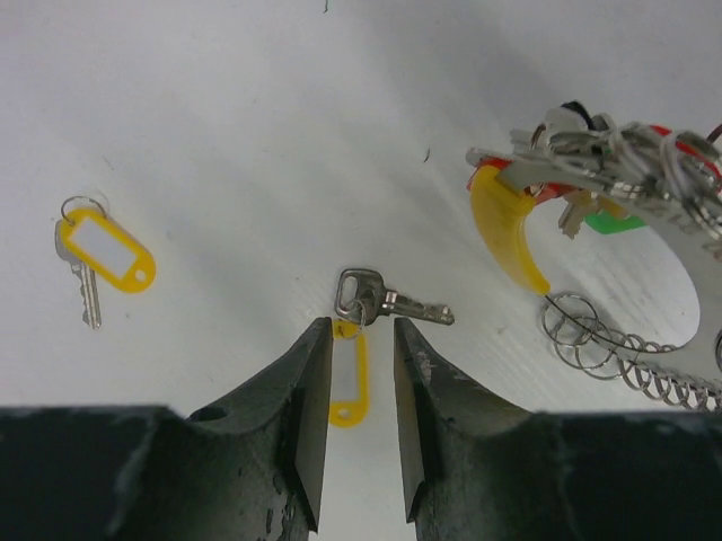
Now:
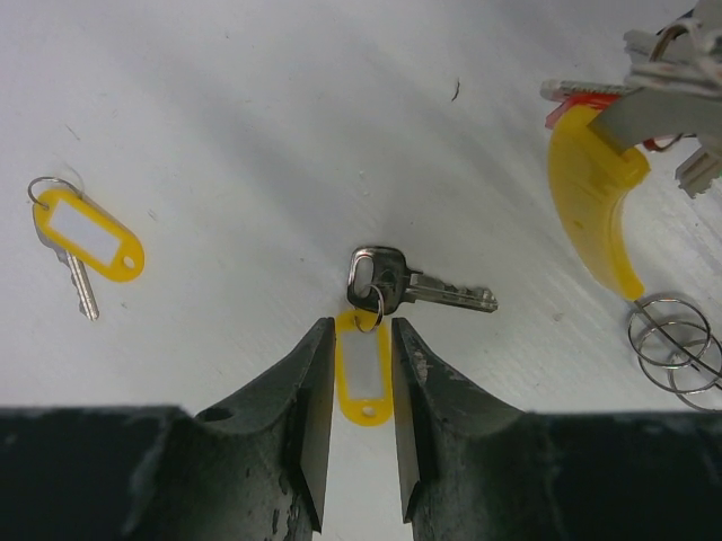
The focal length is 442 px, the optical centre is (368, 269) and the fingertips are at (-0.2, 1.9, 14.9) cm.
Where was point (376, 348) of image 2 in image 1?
[355, 355]
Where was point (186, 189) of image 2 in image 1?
[202, 216]
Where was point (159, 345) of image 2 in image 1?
[157, 352]
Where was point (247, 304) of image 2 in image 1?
[245, 316]
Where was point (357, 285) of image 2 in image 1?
[343, 300]
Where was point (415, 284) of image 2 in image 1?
[390, 301]
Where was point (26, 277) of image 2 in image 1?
[34, 287]
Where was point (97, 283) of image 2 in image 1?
[105, 294]
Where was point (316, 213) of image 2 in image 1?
[312, 241]
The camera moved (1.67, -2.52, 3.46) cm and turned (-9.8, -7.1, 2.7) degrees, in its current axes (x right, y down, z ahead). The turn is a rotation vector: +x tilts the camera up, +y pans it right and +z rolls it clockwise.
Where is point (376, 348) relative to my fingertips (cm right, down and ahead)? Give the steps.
Match in image 1: (355, 355)
Lens distortion: small
Without the rotation = (355, 355) rotated by (9.8, 7.1, -2.7) degrees = (412, 278)
Parallax in y = 278 - 348 = -70 px
Pixels from centre = 278 - 269 = 9 px
Depth = (focal length · move down - pixels from centre · move ahead) / parallax = (442 · (-2.52) - 9 · 3.46) / (-70) = (-1113.84 - 31.14) / (-70) = -1144.98 / (-70) = 16.4 cm
Right of the camera = (x - centre x) · depth / focal length = (376 - 368) · 16.4 / 442 = 0.3 cm
Down from the camera = (y - centre y) · depth / focal length = (348 - 269) · 16.4 / 442 = 2.9 cm
Offset = (right, down, depth) - fingertips = (0.3, 2.9, 16.4) - (-0.2, 1.9, 14.9) = (0.5, 1.0, 1.5) cm
Between the fingers? maybe
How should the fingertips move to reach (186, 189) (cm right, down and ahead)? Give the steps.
Match in image 1: (202, 216)
Lens distortion: small
Without the rotation = (202, 216) rotated by (9.8, 7.1, -2.7) degrees = (254, 147)
Parallax in x = 254 - 186 = 68 px
Pixels from centre = 254 - 368 = -114 px
Depth = (focal length · move right - pixels from centre · move ahead) / parallax = (442 · 1.67 - (-114) · 3.46) / 68 = (738.14 - (-394.44)) / 68 = 1132.58 / 68 = 16.7 cm
Right of the camera = (x - centre x) · depth / focal length = (186 - 368) · 16.7 / 442 = -6.9 cm
Down from the camera = (y - centre y) · depth / focal length = (189 - 269) · 16.7 / 442 = -3.0 cm
Offset = (right, down, depth) - fingertips = (-6.9, -3.0, 16.7) - (-0.2, 1.9, 14.9) = (-6.7, -4.9, 1.8) cm
Between the fingers? no
